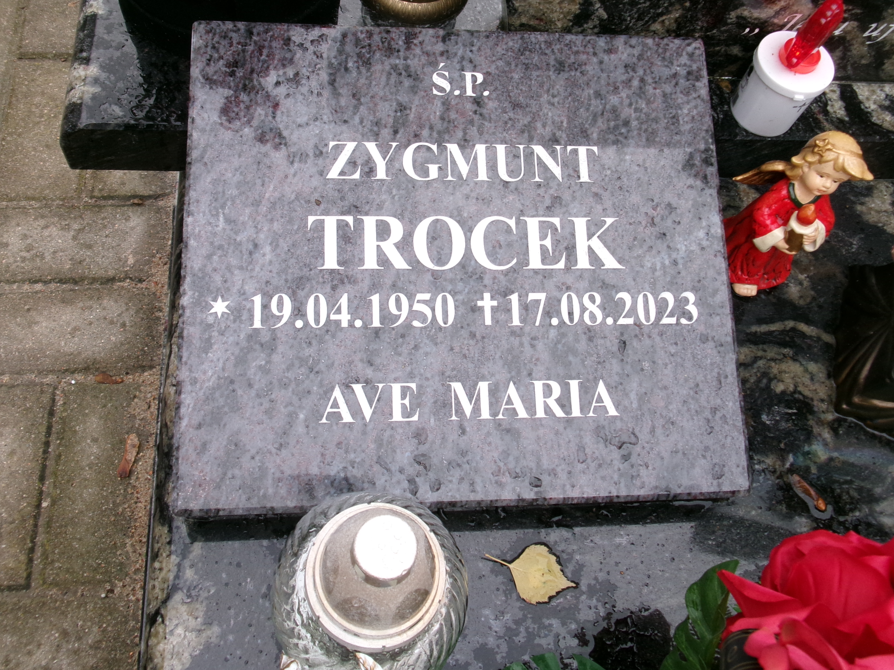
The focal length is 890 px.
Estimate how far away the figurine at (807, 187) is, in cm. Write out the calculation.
Edge pixels: (726, 251), (872, 176)
True size ≈ 13.3 cm
Size in pixels = √((872 - 726)² + (251 - 176)²) = 164 px
Depth = focal length × true size / size in pixels = 890 × 13.3 / 164 = 72.2 cm
